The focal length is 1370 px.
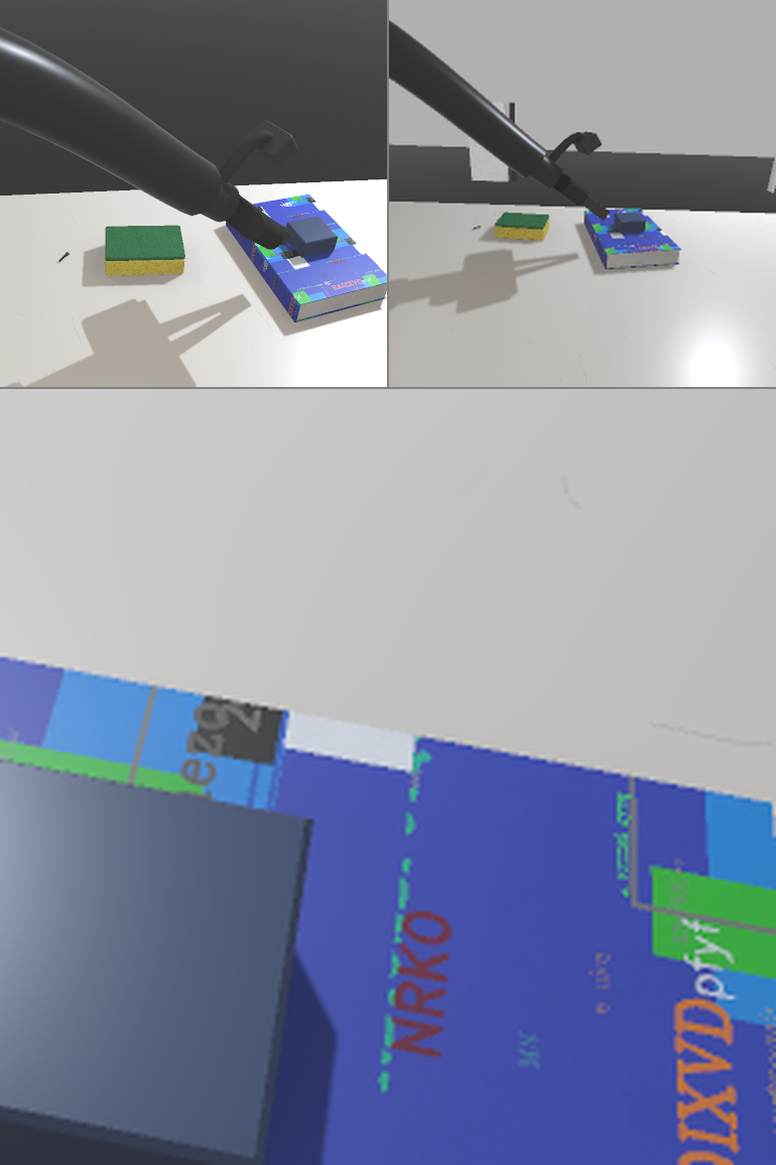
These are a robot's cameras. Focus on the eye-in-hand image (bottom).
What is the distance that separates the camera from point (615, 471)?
324 mm

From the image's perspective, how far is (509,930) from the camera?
0.200m

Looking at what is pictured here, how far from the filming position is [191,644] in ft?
0.870

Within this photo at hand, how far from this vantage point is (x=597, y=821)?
0.217 metres

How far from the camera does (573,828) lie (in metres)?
0.215
